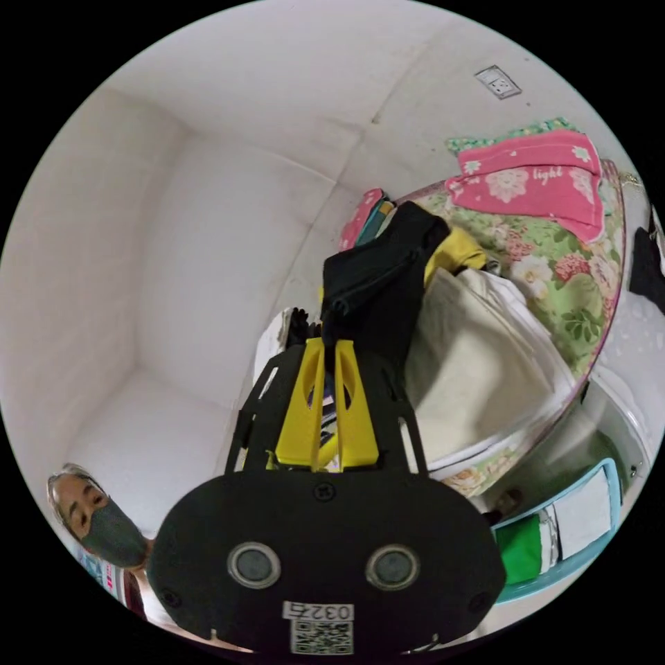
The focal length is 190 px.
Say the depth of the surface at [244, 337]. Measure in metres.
roughly 1.819 metres
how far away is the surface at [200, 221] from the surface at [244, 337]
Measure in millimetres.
roughly 1200 millimetres
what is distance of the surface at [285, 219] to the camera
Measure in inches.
roughly 57.7 inches
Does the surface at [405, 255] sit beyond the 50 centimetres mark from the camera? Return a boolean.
false
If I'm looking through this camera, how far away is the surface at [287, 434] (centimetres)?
roughly 6.5 centimetres
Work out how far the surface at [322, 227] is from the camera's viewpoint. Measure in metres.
roughly 1.530 metres
